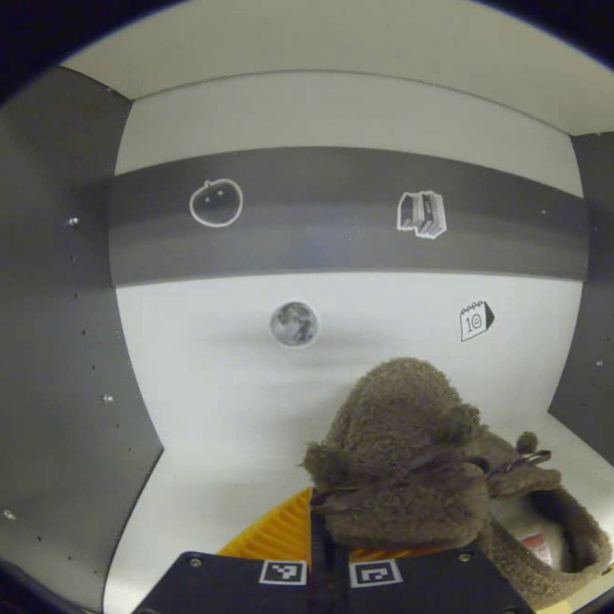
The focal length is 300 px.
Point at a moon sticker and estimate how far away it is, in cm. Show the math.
Location: (294, 324)
Endpoints: (269, 324), (318, 324)
Size in the image = 318 - 269 = 49 px
True size ≈ 3.9 cm
Distance from the camera = focal length * true size / size in the image = 300 * 3.9 / 49 = 23.9 cm
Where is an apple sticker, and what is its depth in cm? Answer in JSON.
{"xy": [216, 202], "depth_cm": 19.4}
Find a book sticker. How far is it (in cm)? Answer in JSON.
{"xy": [422, 214], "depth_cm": 21.5}
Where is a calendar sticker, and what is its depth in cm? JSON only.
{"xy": [475, 320], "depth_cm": 25.5}
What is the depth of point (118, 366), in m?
0.211
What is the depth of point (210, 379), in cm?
24.3
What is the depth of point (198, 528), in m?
0.178
